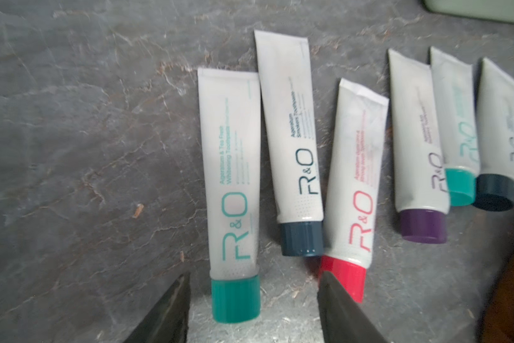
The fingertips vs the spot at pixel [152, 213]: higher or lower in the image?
lower
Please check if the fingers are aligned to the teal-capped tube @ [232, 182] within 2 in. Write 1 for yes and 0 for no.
1
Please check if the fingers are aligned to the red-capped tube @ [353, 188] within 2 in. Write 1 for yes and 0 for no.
0
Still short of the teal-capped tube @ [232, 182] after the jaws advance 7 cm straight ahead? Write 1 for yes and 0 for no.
0
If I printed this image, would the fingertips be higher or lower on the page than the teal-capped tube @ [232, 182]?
lower
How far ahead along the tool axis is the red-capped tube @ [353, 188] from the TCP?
0.062 m
